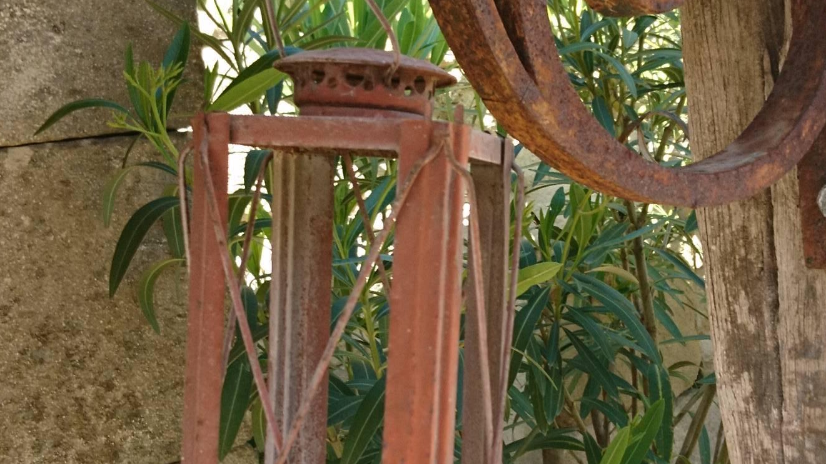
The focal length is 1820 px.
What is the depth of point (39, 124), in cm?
141.1
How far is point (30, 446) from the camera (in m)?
1.42
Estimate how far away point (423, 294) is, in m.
0.91
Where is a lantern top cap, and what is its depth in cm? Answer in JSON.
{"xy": [364, 81], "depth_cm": 91.3}
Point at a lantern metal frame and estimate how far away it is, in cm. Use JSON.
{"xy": [415, 446], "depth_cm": 91.3}
